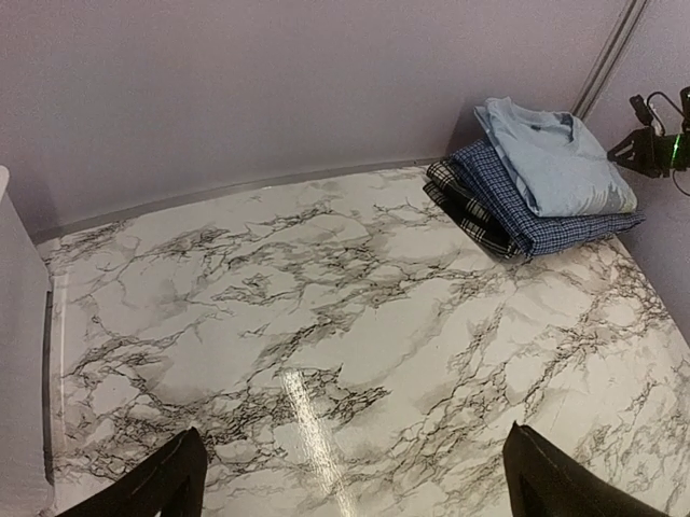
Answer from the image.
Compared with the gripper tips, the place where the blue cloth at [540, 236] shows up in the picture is higher.
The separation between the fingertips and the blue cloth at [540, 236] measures 413 mm.
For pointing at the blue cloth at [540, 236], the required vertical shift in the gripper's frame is down.
